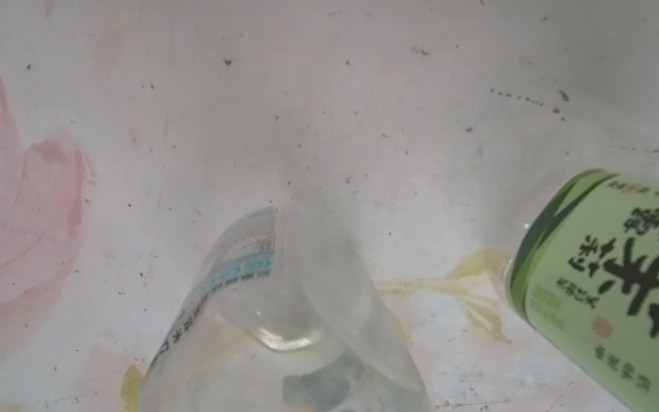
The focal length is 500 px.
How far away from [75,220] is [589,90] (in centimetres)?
22.2

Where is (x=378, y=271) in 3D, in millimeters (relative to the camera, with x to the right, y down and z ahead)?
(21, 29, 228)

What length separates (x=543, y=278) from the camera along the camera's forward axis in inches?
6.94

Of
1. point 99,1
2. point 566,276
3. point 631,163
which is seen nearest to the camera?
point 566,276

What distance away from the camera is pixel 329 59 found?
0.213 m

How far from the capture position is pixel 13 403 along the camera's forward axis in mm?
221

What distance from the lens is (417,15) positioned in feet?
0.702

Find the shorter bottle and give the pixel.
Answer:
[283, 391]

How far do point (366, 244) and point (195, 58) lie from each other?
102mm

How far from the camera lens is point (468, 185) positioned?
0.740ft

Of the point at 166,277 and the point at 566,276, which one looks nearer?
the point at 566,276

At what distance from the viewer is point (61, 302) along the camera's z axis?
0.711 ft

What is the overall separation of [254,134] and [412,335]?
0.111 metres

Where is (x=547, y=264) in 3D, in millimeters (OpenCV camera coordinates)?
(72, 20, 177)

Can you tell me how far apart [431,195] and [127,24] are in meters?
0.141

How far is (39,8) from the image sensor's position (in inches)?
7.88

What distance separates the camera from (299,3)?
0.209 meters
